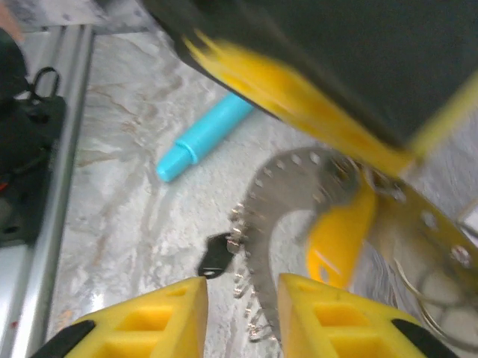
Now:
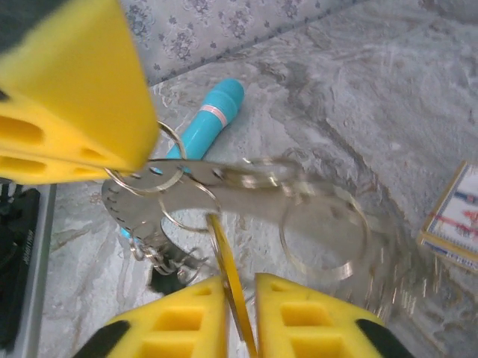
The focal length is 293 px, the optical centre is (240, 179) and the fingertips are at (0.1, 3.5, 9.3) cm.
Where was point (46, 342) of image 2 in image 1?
[68, 250]
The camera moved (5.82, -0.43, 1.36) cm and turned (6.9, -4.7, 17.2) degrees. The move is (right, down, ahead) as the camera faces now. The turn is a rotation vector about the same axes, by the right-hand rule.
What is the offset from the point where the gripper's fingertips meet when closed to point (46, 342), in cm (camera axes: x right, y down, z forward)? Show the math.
Same point in image 1: (68, 250)
Lens distortion: small
With the camera's turn undone = (68, 250) rotated by (-6.9, 4.7, -17.2) degrees = (125, 330)
Shift in x = 125 - 46 = 79 px
Pixels from centre = 125 - 240 = -115 px
Depth = (focal length * move right - pixels from centre * move ahead) / shift = (293 * 5.82 - (-115) * 1.36) / 79 = (1705.26 - (-156.4)) / 79 = 1861.66 / 79 = 23.6 cm
Right of the camera: about -15.8 cm
Down from the camera: about 13.3 cm
Offset = (right, down, depth) - fingertips = (-15.8, 13.3, 23.6) - (0.1, 3.5, 9.3) = (-15.9, 9.8, 14.3) cm
If I closed now, would that point be between the fingertips? no
